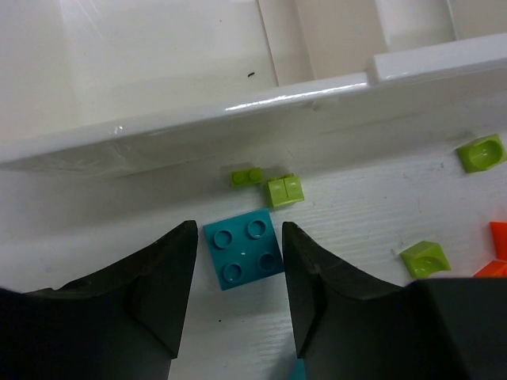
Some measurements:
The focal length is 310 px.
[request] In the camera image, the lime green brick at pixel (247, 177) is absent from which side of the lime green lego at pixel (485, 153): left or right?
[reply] right
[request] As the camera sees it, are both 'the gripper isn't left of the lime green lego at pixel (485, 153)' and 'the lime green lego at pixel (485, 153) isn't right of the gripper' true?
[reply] no
